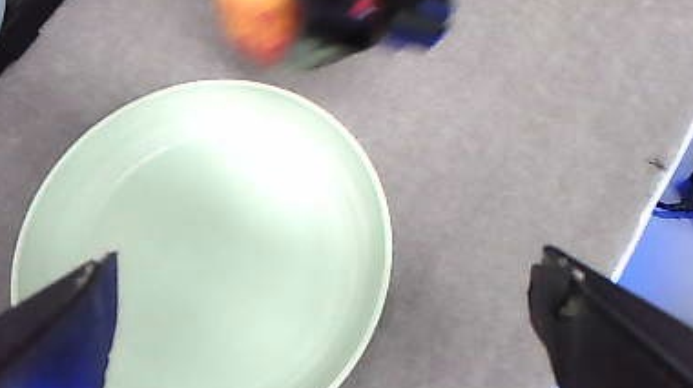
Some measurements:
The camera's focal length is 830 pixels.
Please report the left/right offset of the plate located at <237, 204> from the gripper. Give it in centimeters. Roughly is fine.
5 centimeters left to line up with the plate located at <237, 204>.

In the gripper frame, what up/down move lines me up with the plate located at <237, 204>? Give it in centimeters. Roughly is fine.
The up/down move of the end effector in its own frame that lines it up with the plate located at <237, 204> is 14 centimeters down.

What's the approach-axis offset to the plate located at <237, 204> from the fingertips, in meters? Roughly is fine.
Looks like 0.30 meters.

